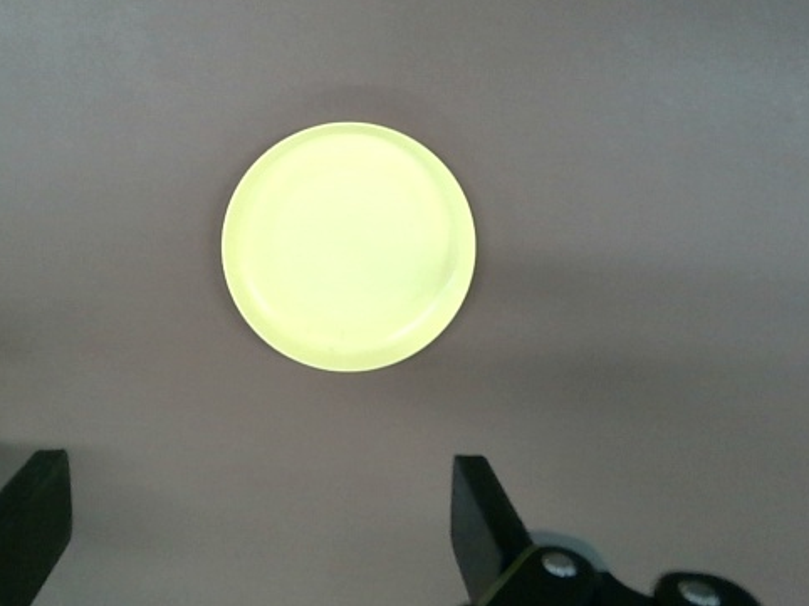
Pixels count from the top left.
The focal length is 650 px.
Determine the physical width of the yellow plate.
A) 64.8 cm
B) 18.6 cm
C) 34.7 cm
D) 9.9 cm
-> B
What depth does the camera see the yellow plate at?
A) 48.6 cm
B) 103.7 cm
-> A
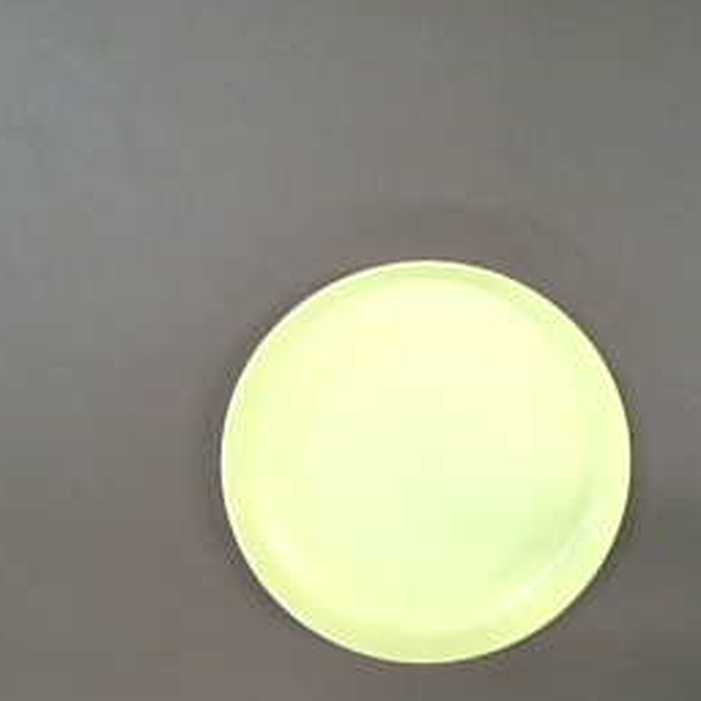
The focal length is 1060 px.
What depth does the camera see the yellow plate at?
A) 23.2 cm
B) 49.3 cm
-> B
